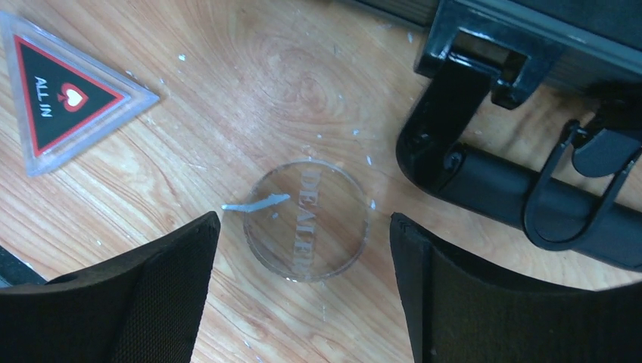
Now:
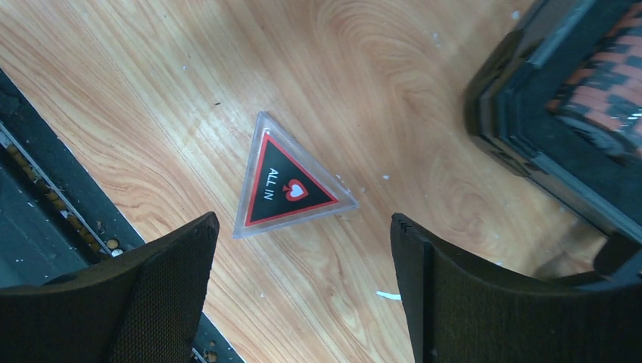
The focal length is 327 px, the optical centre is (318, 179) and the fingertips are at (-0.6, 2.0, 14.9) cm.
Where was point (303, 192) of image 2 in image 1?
[81, 96]
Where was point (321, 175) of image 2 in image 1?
[102, 74]
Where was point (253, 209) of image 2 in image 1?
[36, 133]
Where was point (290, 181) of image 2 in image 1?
[62, 86]
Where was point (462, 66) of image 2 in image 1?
out of view
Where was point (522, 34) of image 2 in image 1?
out of view
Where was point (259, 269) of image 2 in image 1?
[84, 211]
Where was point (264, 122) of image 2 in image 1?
[14, 25]
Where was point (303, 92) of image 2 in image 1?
out of view
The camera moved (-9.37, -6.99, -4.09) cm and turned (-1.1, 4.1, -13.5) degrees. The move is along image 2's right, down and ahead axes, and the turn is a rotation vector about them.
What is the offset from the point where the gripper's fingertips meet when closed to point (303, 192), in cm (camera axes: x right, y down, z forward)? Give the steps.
Match in image 1: (81, 96)
Lens distortion: small
Corrected for the turn = (81, 96) rotated by (1.1, -4.1, 13.5) degrees = (71, 25)
Shift in x = 71 - 303 = -232 px
Pixels from centre = 71 - 318 = -247 px
Depth = (focal length * move right - pixels from centre * move ahead) / shift = (327 * (-9.37) - (-247) * (-4.09)) / (-232) = (-3063.99 - 1010.23) / (-232) = -4074.22 / (-232) = 17.6 cm
Right of the camera = (x - centre x) * depth / focal length = (303 - 318) * 17.6 / 327 = -0.8 cm
Down from the camera = (y - centre y) * depth / focal length = (192 - 179) * 17.6 / 327 = 0.7 cm
From the fingertips = (right, down, depth) - fingertips = (-0.8, 0.7, 17.6) - (-0.6, 2.0, 14.9) = (-0.2, -1.3, 2.7) cm
Between the fingers? no
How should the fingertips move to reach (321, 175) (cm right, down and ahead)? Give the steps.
Match in image 1: (102, 74)
Lens distortion: small
Corrected for the turn = (102, 74) rotated by (1.1, -4.1, 13.5) degrees = (99, 8)
Shift in x = 99 - 321 = -222 px
Pixels from centre = 99 - 318 = -219 px
Depth = (focal length * move right - pixels from centre * move ahead) / shift = (327 * (-9.37) - (-219) * (-4.09)) / (-222) = (-3063.99 - 895.71) / (-222) = -3959.7 / (-222) = 17.8 cm
Right of the camera = (x - centre x) * depth / focal length = (321 - 318) * 17.8 / 327 = 0.2 cm
Down from the camera = (y - centre y) * depth / focal length = (175 - 179) * 17.8 / 327 = -0.2 cm
From the fingertips = (right, down, depth) - fingertips = (0.2, -0.2, 17.8) - (-0.6, 2.0, 14.9) = (0.8, -2.2, 2.9) cm
Between the fingers? no
